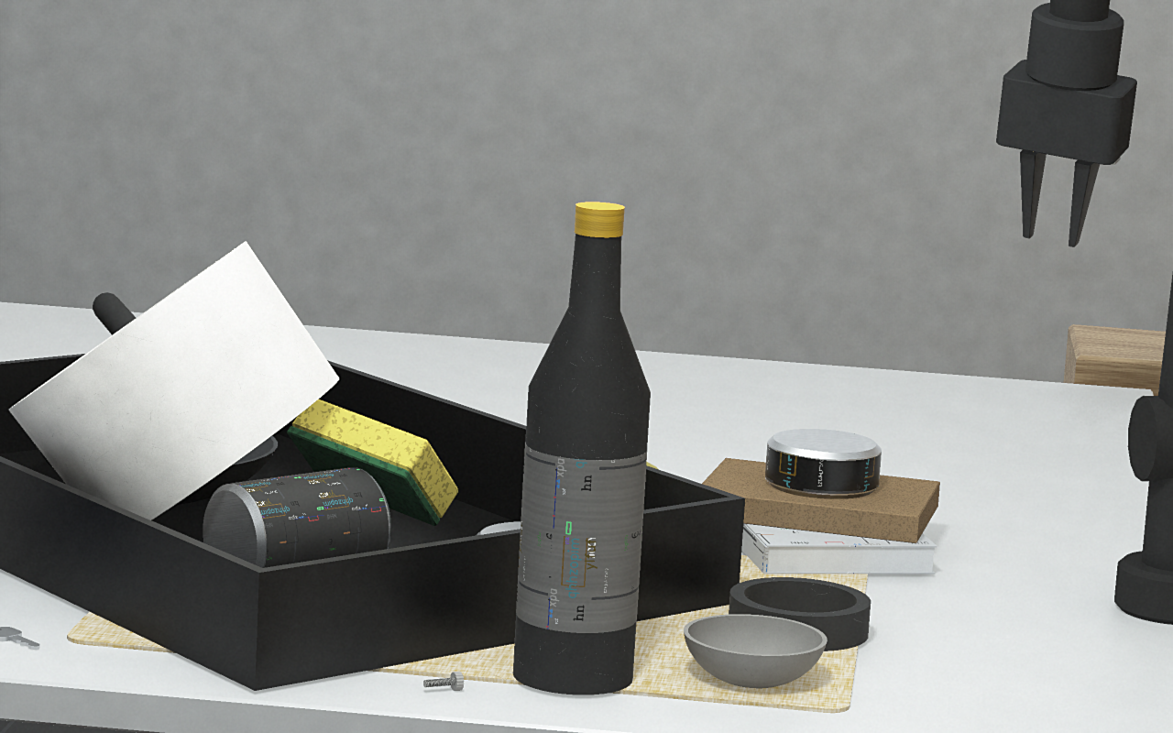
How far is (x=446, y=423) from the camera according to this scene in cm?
241.5

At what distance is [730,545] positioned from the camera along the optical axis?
217.2cm

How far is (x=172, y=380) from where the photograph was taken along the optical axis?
2094mm

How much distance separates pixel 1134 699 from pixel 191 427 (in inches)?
25.23

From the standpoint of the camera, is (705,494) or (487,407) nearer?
(705,494)

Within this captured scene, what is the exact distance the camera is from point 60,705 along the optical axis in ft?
6.355

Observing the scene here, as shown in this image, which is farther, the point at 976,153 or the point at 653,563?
the point at 976,153

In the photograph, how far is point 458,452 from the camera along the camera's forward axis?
2407mm

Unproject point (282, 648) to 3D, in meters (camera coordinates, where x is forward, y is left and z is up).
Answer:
(1.941, 0.186, -0.173)

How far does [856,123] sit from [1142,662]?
11.384 ft

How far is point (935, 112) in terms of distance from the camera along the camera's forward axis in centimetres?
551.5

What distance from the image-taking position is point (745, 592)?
2.135 metres

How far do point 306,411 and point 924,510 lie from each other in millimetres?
461

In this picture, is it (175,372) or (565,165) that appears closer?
(175,372)

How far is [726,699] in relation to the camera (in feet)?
6.466

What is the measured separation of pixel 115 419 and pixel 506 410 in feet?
2.296

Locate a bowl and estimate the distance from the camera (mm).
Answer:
[754,649], 2046 mm

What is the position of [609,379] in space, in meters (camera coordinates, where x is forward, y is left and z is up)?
(1.930, -0.014, -0.008)
